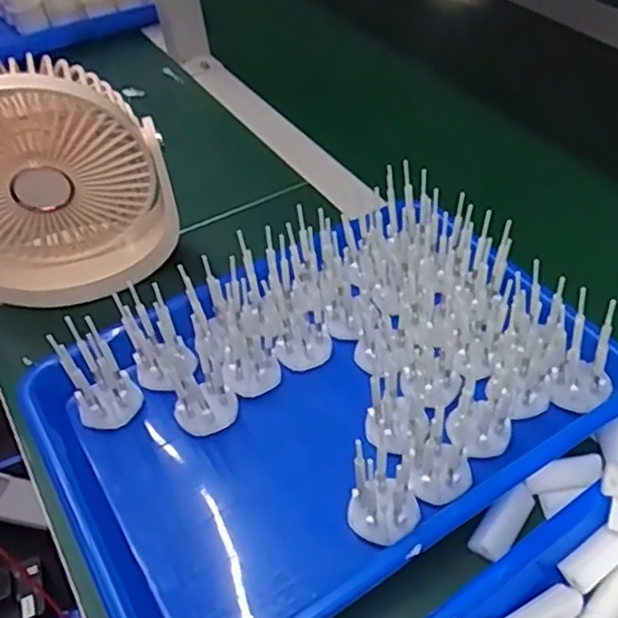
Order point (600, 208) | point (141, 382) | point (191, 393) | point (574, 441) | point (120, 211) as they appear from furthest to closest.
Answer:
point (600, 208) → point (120, 211) → point (141, 382) → point (191, 393) → point (574, 441)

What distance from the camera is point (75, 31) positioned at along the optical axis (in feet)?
2.775

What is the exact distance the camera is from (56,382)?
437 mm

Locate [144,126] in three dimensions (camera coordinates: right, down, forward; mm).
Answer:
(-115, -128, 487)

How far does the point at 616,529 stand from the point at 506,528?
0.187 feet

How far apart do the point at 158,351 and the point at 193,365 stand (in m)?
0.025

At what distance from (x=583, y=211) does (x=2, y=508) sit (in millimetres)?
1005

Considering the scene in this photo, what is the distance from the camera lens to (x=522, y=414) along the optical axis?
15.82 inches

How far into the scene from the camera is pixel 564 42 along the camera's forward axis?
1.124m

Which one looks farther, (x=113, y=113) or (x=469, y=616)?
(x=113, y=113)

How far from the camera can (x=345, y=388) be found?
437 mm

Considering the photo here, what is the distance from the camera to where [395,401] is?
0.411 metres

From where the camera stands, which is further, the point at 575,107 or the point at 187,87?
the point at 575,107

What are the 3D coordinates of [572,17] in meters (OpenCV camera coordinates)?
(0.417, -0.460, 1.036)

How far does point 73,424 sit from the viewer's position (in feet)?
1.413

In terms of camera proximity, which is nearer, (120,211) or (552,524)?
(552,524)

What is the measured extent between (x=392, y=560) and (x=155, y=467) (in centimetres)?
16.7

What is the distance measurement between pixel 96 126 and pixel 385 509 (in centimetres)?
30.9

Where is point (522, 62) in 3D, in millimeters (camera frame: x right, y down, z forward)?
(371, -427, 1143)

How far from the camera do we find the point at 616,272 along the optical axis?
1113 millimetres

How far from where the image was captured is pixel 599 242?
44.59 inches

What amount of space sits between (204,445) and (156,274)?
175 mm

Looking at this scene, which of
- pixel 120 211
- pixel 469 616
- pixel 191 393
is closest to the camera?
pixel 469 616
